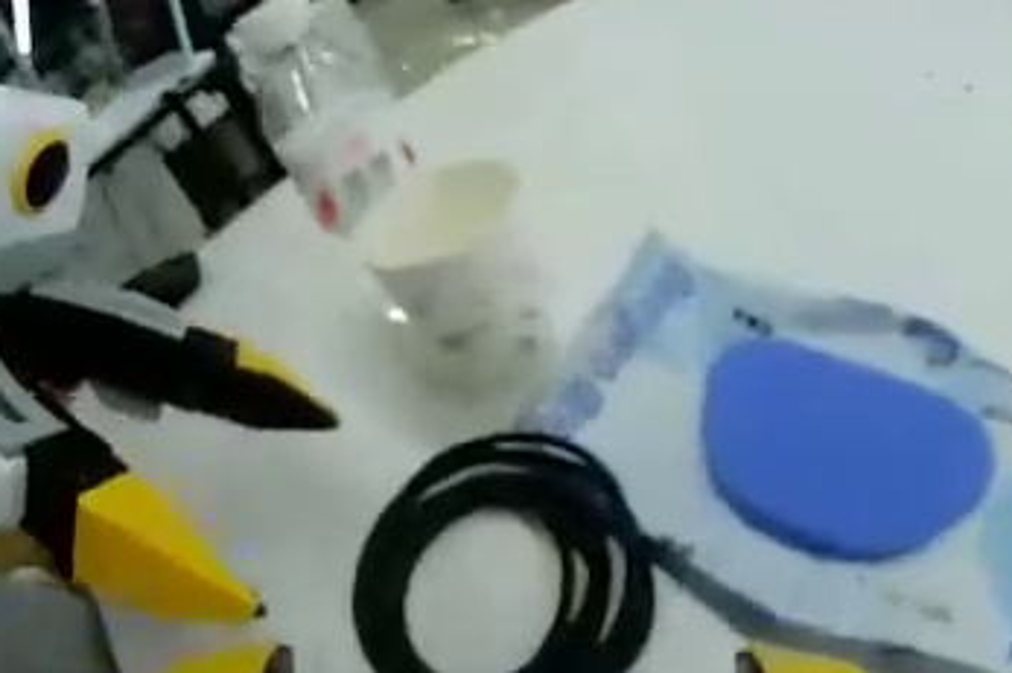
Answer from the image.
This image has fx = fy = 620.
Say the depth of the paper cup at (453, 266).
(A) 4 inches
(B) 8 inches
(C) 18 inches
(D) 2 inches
B
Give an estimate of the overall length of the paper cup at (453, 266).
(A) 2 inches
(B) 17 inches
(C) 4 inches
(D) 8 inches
C
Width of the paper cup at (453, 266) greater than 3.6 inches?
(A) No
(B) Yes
A
